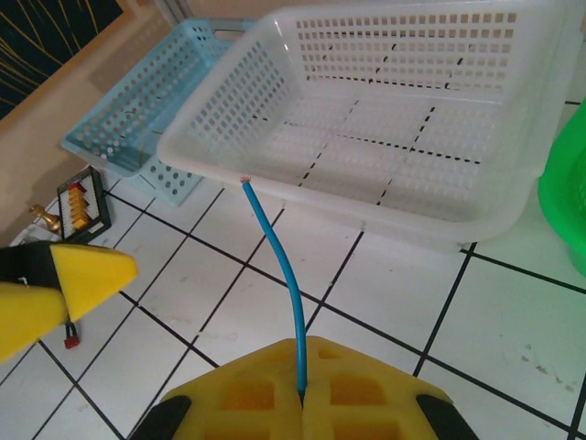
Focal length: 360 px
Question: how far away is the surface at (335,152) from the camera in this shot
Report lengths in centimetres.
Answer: About 43.6 cm.

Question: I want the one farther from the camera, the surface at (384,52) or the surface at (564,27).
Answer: The surface at (384,52).

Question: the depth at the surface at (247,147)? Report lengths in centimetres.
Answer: About 47.0 cm.

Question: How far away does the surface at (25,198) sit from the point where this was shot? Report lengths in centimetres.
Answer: About 63.0 cm.

